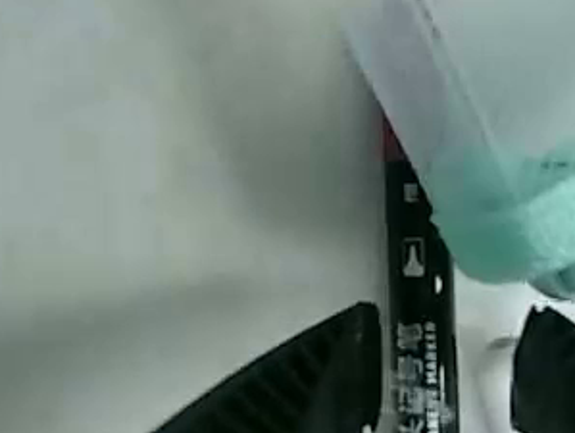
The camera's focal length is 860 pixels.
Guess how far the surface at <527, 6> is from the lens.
approximately 14 centimetres
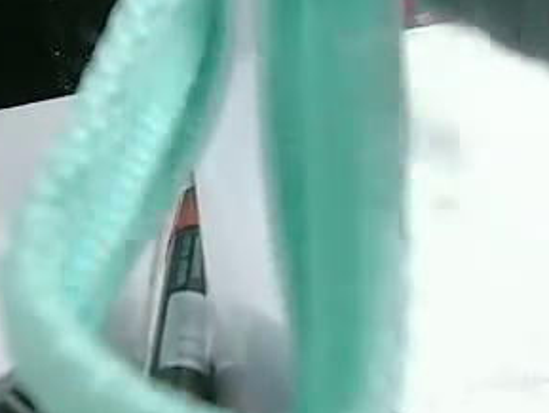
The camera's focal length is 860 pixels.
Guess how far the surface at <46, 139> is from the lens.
approximately 43 centimetres
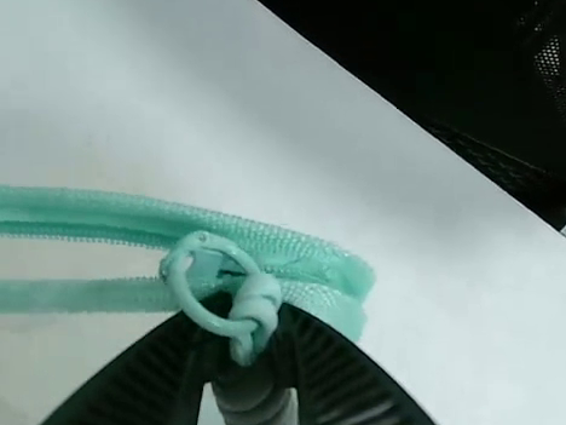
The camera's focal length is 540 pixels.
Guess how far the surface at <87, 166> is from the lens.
approximately 36 centimetres
